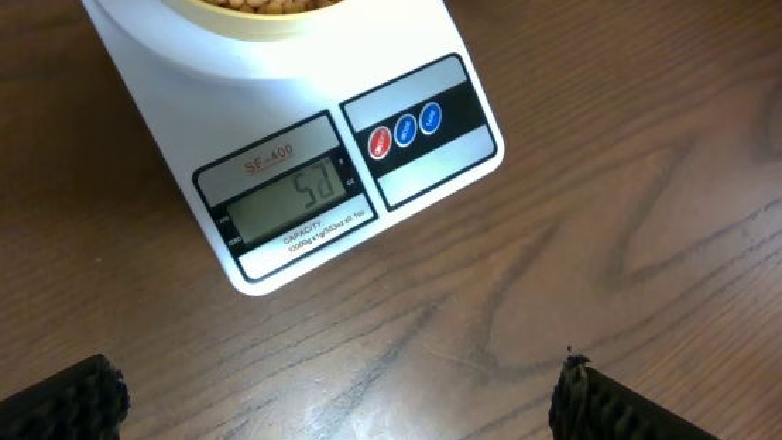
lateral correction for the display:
left
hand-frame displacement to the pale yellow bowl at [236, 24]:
3.7 cm to the left, 6.6 cm up, 10.0 cm forward
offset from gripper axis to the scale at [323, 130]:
0.9 cm to the left, 2.1 cm up
